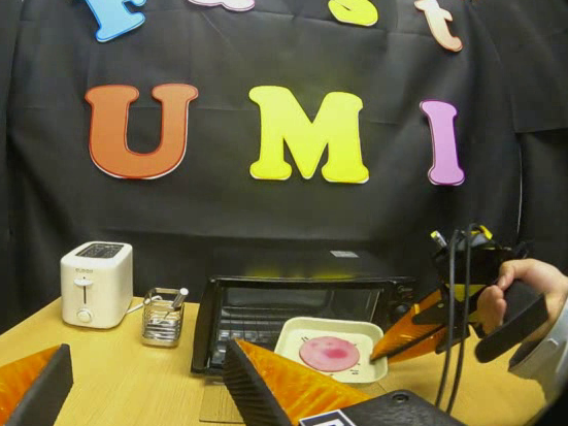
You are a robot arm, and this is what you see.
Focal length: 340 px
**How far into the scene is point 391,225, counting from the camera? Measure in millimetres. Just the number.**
903

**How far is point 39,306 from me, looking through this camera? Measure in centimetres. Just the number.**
71.7

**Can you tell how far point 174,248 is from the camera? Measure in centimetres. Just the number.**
78.4

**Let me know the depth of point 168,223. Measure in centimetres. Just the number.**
77.9

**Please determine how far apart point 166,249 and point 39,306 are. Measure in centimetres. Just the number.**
44.5

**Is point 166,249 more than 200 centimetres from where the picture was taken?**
no

